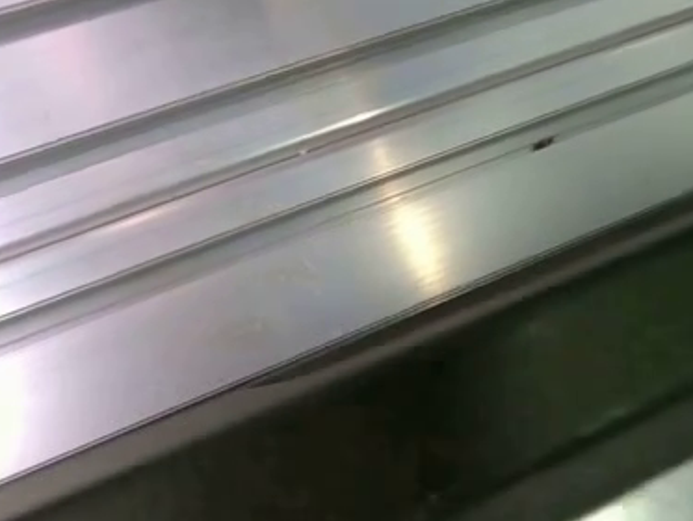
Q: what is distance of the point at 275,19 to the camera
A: 8.8 inches
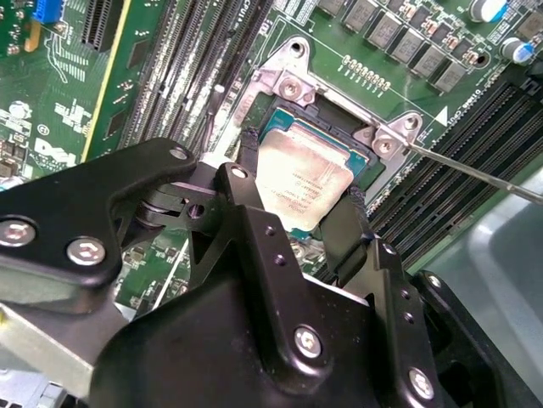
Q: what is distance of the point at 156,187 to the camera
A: 3.7 inches
